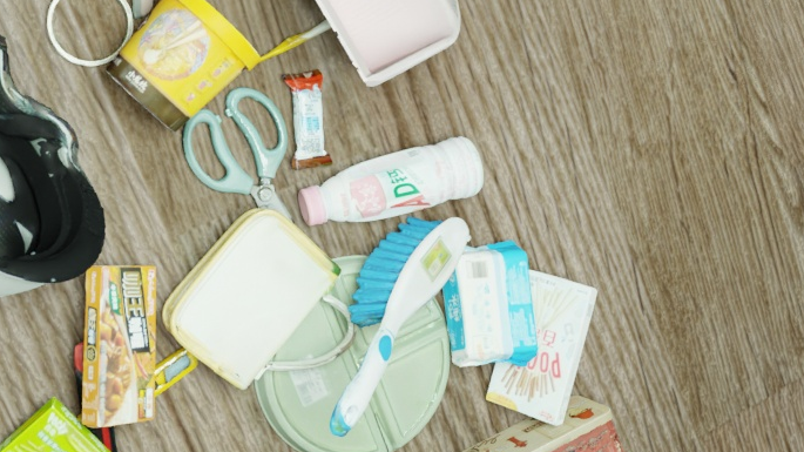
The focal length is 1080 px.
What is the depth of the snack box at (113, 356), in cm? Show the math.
Edge pixels: (120, 266), (117, 425)
Real span ≈ 15.7 cm
Apparent span = sqrt((120 - 117)^2 + (425 - 266)^2) = 159 px
Distance from the camera = focal length * real span / apparent span = 1080 * 15.7 / 159 = 106.6 cm
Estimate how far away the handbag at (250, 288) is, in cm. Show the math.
Edge pixels: (304, 233), (194, 357)
Real span ≈ 17.1 cm
Apparent span = sqrt((304 - 194)^2 + (357 - 233)^2) = 166 px
Distance from the camera = focal length * real span / apparent span = 1080 * 17.1 / 166 = 111.3 cm
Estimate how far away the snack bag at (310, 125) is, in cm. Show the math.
Edge pixels: (302, 72), (312, 167)
Real span ≈ 10.2 cm
Apparent span = sqrt((312 - 302)^2 + (167 - 72)^2) = 96 px
Distance from the camera = focal length * real span / apparent span = 1080 * 10.2 / 96 = 114.8 cm
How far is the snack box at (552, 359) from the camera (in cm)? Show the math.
Edge pixels: (565, 278), (525, 415)
Real span ≈ 16.1 cm
Apparent span = sqrt((565 - 525)^2 + (415 - 278)^2) = 143 px
Distance from the camera = focal length * real span / apparent span = 1080 * 16.1 / 143 = 121.6 cm
